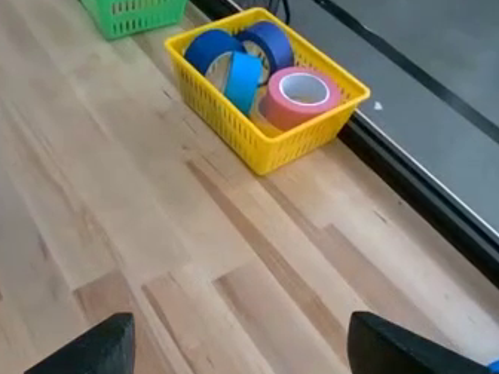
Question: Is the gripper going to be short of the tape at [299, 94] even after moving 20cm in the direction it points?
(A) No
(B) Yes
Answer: B

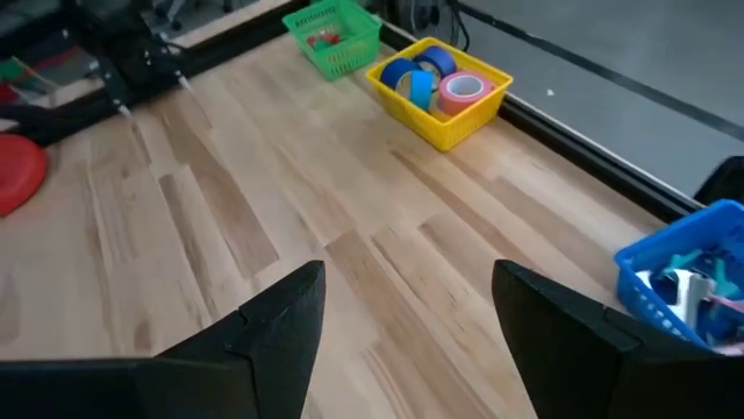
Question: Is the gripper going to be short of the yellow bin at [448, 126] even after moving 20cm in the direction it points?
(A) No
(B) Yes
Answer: B

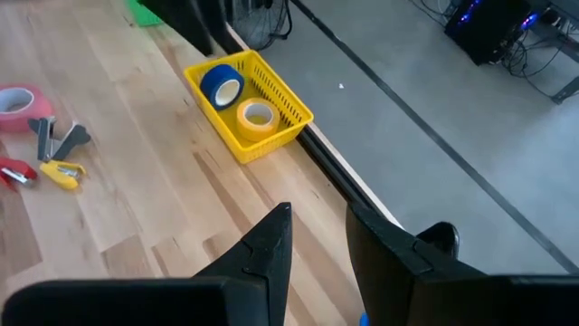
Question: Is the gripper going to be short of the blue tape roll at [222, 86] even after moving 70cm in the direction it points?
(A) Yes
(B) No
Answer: B

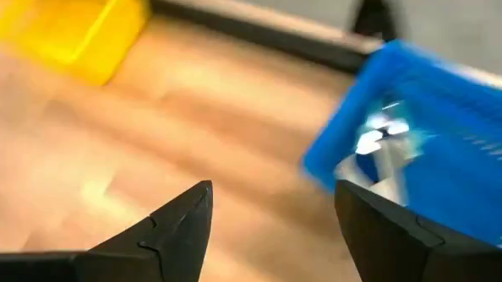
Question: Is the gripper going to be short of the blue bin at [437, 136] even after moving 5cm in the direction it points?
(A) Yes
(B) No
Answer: A

